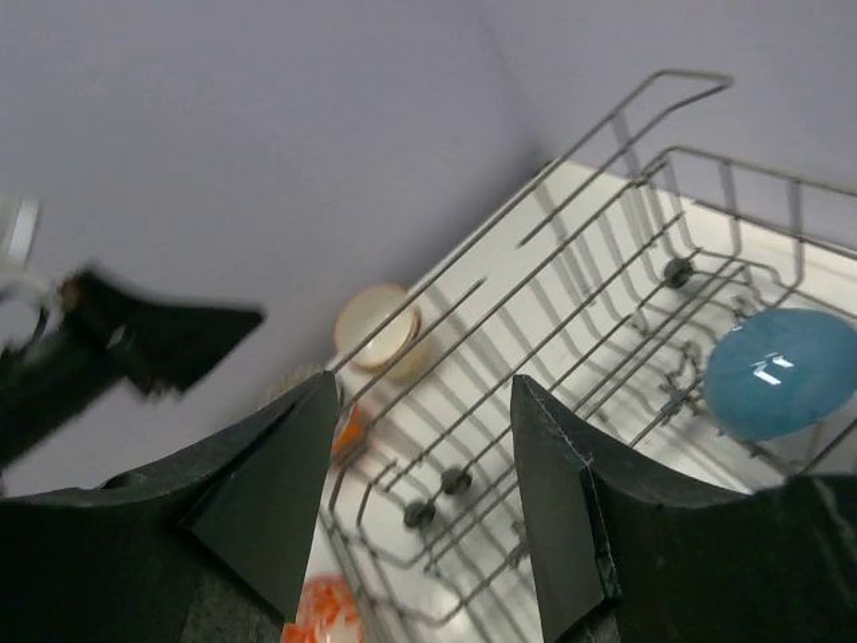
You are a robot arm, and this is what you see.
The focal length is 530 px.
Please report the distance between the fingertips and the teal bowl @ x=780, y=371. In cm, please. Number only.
31.0
